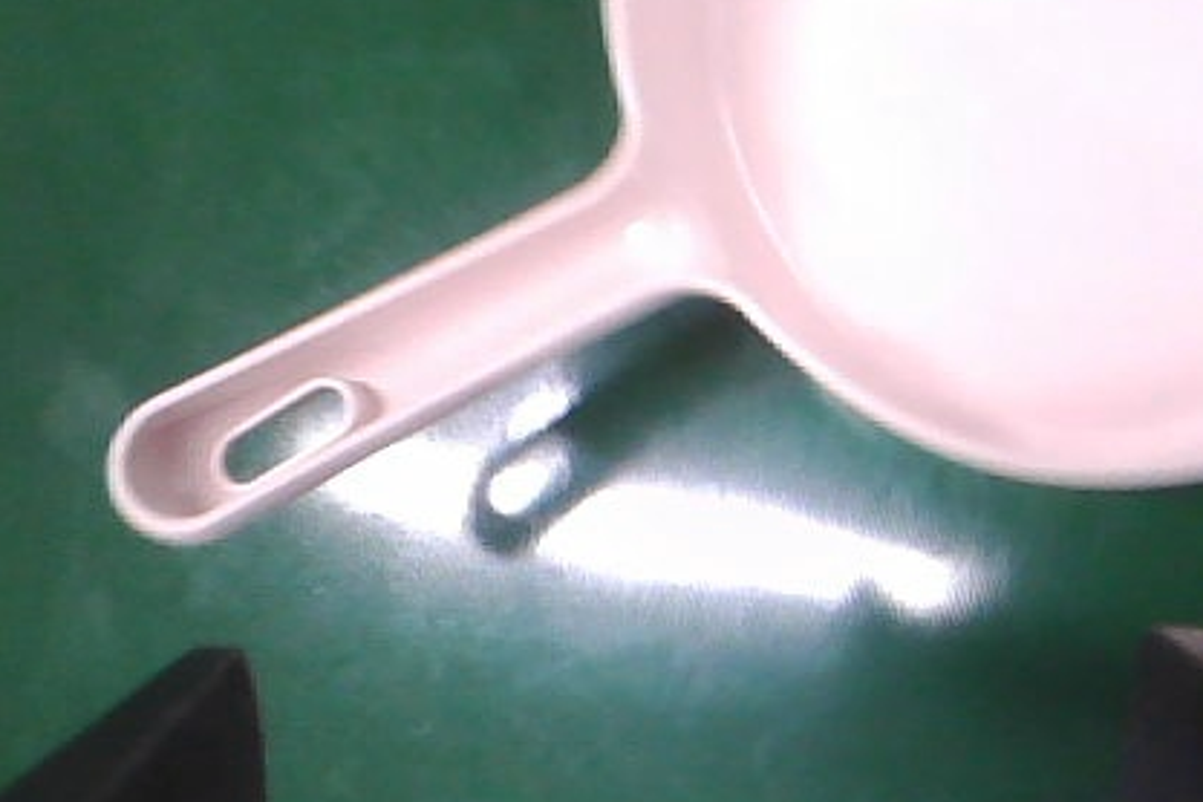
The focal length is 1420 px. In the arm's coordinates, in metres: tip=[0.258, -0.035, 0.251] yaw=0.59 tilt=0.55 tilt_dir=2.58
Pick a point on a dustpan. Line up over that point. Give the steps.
Dustpan: at (1083, 93)
Spot straight below the gripper: (900, 612)
Gap right in the image ≈ 0.045 m
Gap up in the image ≈ 0.125 m
Image right, in the arm's axes = (cos(yaw), sin(yaw)) = (cos(0.59), sin(0.59)) = (0.831, 0.556)
Image up, in the arm's axes = (-sin(yaw), cos(yaw)) = (-0.556, 0.831)
Move = gap right · image right + gap up · image up = 0.045 · (0.831, 0.556) + 0.125 · (-0.556, 0.831) = (-0.032, 0.129) m
Goal = tip + move = (0.258, -0.035) + (-0.032, 0.129) = (0.226, 0.094) m
Length of the move = √((-0.032)² + 0.129²) = 0.133 m
Lined up before moving (within 0.02 m)? 0.133 ≥ 0.02, so no
